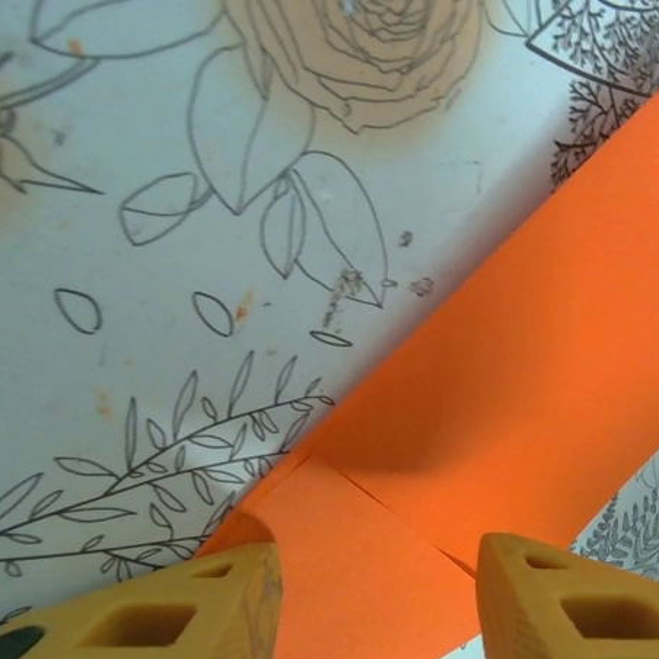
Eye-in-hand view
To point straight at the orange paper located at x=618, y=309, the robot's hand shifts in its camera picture up.
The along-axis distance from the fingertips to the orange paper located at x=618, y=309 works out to 46 millimeters.
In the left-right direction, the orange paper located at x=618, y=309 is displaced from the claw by 52 millimeters right.
